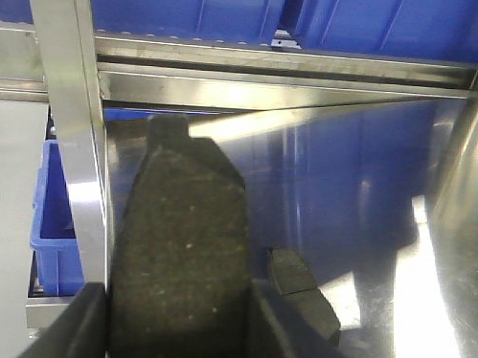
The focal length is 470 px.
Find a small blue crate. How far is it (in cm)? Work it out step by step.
Pixel: (53, 211)
Edge pixels: (39, 170), (64, 295)
Size in the image = sqrt((64 - 39)**2 + (295 - 170)**2) = 127 px
Real size ~ 26.3 cm
Distance = focal length * real size / size in the image = 470 * 26.3 / 127 = 97.3 cm
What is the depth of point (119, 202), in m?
0.505
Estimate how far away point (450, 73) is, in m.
0.714
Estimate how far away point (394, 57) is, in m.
0.701
